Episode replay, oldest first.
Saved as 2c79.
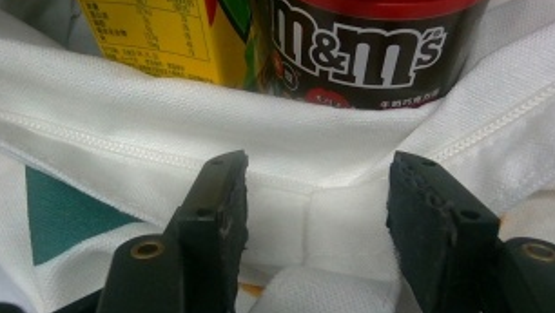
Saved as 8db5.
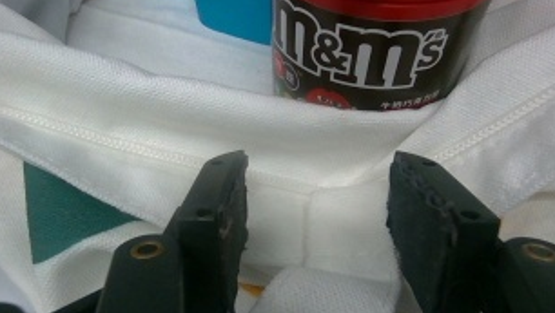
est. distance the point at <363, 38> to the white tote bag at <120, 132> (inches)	2.8
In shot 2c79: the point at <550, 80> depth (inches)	4.4
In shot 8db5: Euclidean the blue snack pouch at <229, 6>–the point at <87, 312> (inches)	5.9
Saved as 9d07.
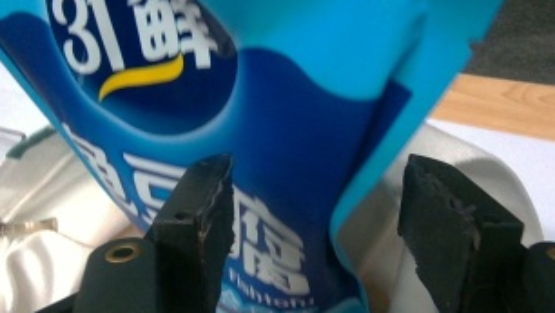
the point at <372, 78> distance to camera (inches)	3.3
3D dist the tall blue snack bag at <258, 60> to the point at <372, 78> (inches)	1.1
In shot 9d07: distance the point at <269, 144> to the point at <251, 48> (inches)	1.0
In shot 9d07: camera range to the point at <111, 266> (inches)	2.6
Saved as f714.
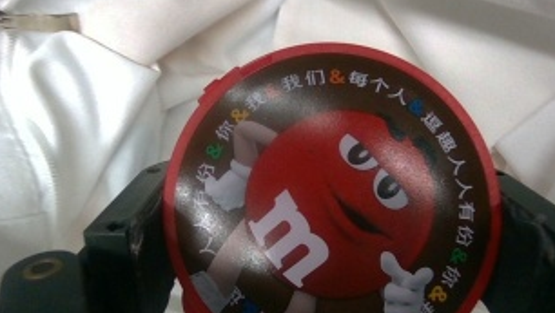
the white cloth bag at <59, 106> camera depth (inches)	6.5
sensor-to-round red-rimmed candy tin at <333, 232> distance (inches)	3.1
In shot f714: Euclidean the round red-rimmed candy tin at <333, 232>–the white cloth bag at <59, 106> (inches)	5.4
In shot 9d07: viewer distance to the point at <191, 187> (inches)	3.3
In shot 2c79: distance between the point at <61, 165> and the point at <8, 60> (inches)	1.3
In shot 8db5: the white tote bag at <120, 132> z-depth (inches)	4.4
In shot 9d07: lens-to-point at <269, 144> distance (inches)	4.3
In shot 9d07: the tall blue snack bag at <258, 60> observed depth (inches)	3.8
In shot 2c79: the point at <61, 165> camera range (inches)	4.6
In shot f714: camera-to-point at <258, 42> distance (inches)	8.7
